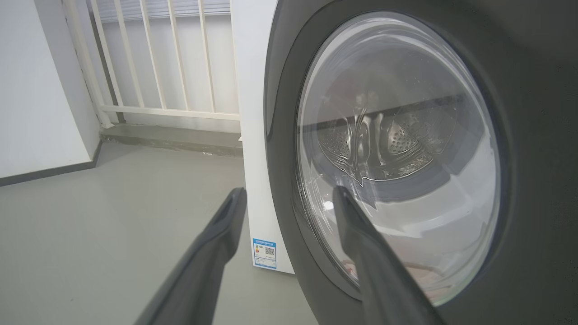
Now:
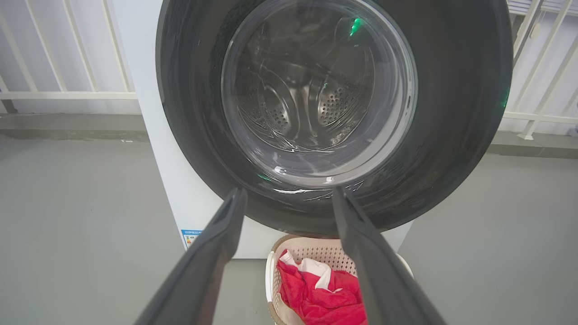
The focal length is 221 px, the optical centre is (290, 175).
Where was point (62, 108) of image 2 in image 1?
[160, 122]
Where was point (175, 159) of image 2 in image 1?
[260, 175]
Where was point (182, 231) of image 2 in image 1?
[253, 240]
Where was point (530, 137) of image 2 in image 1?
out of view
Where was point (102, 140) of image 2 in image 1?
[187, 151]
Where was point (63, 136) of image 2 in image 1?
[158, 145]
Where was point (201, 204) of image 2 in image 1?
[275, 218]
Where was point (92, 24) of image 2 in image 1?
[194, 56]
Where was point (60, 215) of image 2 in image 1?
[151, 210]
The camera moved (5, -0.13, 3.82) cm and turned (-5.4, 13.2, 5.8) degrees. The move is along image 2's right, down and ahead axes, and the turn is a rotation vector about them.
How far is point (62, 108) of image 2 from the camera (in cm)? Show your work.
In image 1: (160, 122)
Lens distortion: too large to triangulate
Depth by eye ≈ 134.5 cm
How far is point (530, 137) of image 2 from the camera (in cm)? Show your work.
In image 1: out of view, so can't triangulate
Depth by eye ≈ 149.9 cm
